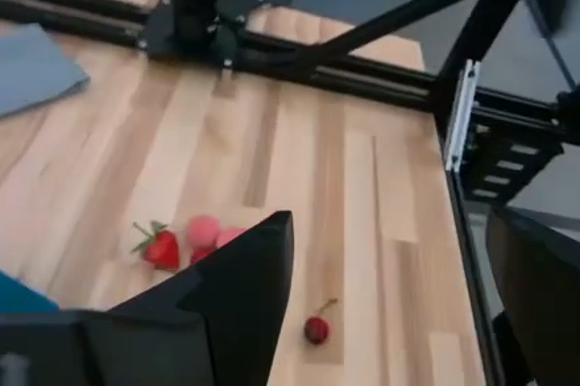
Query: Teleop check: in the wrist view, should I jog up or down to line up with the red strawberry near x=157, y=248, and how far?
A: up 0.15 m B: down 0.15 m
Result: B
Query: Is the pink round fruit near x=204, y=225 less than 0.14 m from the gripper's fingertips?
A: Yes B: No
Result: B
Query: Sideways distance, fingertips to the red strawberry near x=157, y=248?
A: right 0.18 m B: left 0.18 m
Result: B
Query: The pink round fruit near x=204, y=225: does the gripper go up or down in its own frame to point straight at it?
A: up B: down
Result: B
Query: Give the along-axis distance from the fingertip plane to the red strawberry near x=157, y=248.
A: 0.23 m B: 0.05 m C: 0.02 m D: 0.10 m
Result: A
